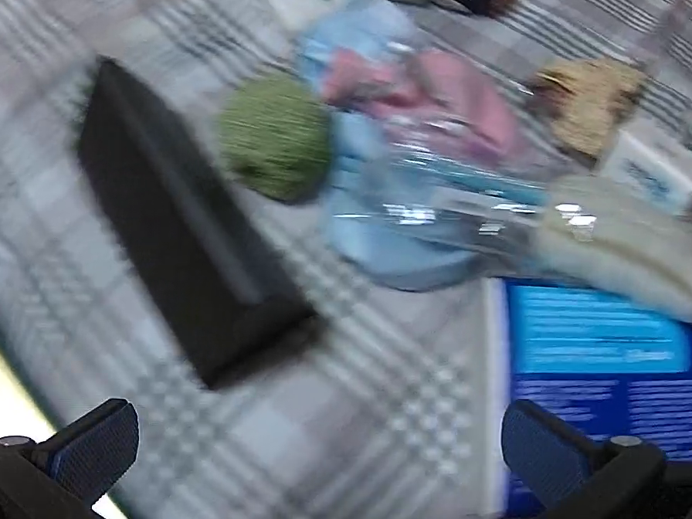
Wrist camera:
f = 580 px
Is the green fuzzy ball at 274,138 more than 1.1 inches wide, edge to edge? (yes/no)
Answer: yes
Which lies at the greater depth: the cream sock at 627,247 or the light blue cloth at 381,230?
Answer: light blue cloth
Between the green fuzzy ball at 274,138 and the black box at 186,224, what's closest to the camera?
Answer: black box
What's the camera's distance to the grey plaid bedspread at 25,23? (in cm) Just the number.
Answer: 36.1
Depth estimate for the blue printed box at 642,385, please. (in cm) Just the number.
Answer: 19.8
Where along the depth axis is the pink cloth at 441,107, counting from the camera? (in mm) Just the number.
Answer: 263
